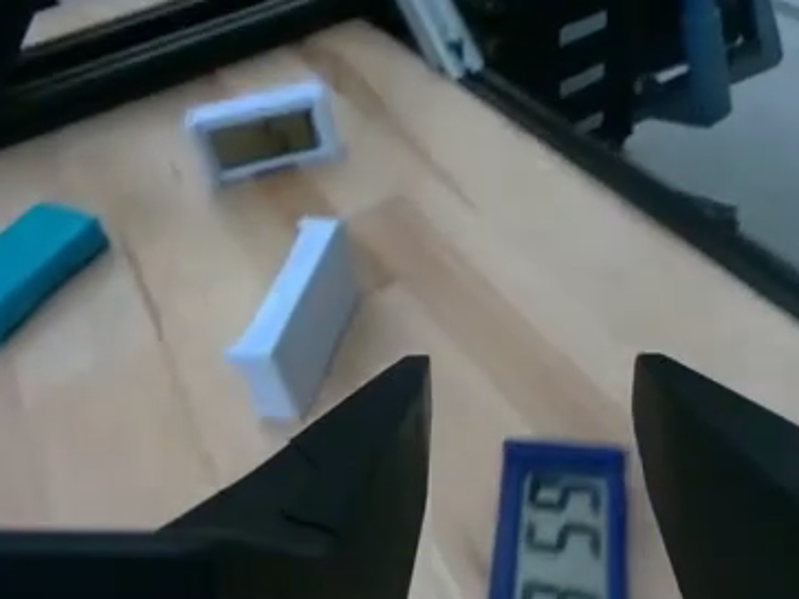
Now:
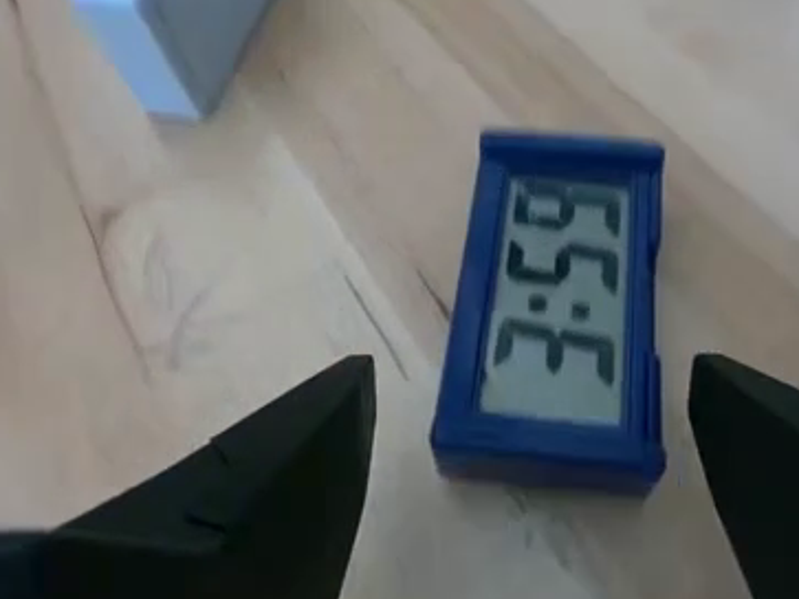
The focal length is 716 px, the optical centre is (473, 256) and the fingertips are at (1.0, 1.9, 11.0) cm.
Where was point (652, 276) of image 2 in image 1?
[623, 545]
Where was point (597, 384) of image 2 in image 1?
out of view
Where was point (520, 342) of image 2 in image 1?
[537, 598]
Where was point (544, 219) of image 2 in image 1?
[549, 503]
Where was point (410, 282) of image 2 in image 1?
[462, 555]
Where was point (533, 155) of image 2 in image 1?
[541, 456]
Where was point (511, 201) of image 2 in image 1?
[526, 490]
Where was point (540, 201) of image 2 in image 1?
[546, 489]
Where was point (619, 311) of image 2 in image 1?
[602, 573]
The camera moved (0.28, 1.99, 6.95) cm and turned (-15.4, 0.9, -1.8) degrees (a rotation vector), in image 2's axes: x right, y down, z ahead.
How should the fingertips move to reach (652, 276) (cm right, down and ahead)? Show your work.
In image 1: (623, 545)
Lens distortion: small
Without the rotation = (623, 545) rotated by (15.4, -0.9, 1.8) degrees = (596, 342)
Parallax in y = 342 - 276 = 66 px
Pixels from centre = 342 - 256 = 86 px
Depth = (focal length × move down - pixels from centre × move ahead) / parallax = (716 × 1.99 - 86 × 6.95) / 66 = (1424.84 - 597.7) / 66 = 827.14 / 66 = 12.5 cm
Right of the camera = (x - centre x) × depth / focal length = (652 - 473) × 12.5 / 716 = 3.1 cm
Down from the camera = (y - centre y) × depth / focal length = (276 - 256) × 12.5 / 716 = 0.3 cm
From the fingertips = (right, down, depth) - fingertips = (3.1, 0.3, 12.5) - (1.0, 1.9, 11.0) = (2.1, -1.6, 1.5) cm
Between the fingers? no
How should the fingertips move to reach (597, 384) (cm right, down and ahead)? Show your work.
In image 1: out of view, so can't triangulate
Depth by eye ≈ 11.2 cm
Right of the camera = (x - centre x) × depth / focal length = (597 - 473) × 11.2 / 716 = 1.9 cm
Down from the camera = (y - centre y) × depth / focal length = (384 - 256) × 11.2 / 716 = 2.0 cm
From the fingertips = (right, down, depth) - fingertips = (1.9, 2.0, 11.2) - (1.0, 1.9, 11.0) = (0.9, 0.1, 0.2) cm
Between the fingers? yes
